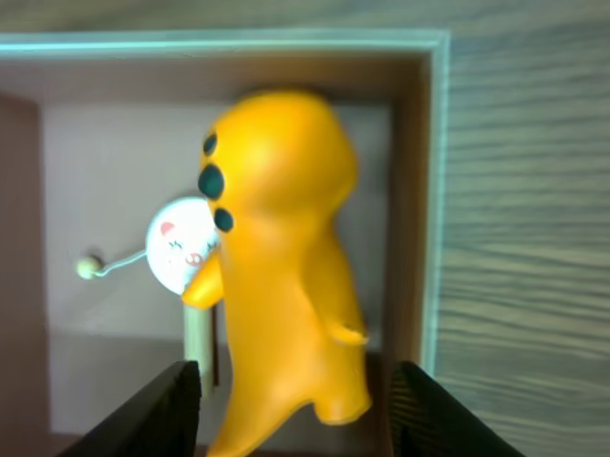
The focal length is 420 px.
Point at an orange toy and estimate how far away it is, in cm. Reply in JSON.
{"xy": [280, 167], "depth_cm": 15.6}
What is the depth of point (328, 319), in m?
0.151
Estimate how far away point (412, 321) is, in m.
0.139
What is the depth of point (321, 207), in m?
0.163
